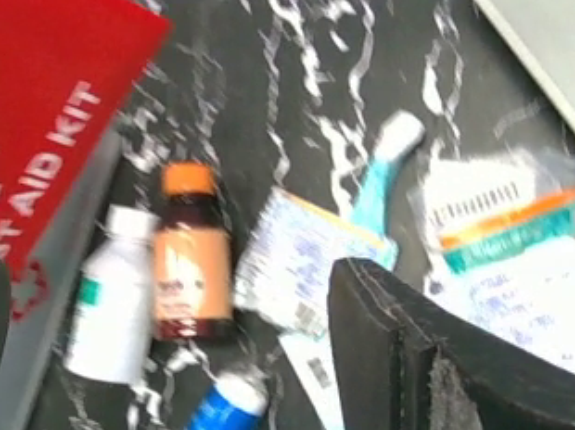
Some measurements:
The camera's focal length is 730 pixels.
Query: If the robot shifts sideways to the camera's right, does it go toward or away from the brown bottle @ (x=191, y=245)?
Result: away from
Query: Looking at a transparency of this image from its reverse side, is the orange cap @ (x=182, y=177) to the left or right?
Result: right
